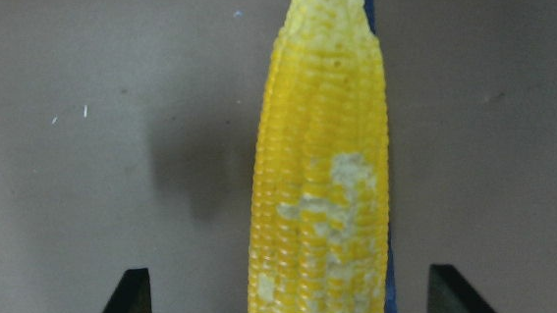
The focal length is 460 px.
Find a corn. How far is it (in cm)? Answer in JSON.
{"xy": [318, 230], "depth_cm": 13.9}
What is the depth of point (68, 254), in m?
0.195
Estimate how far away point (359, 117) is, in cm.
14.0
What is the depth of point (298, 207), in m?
0.139
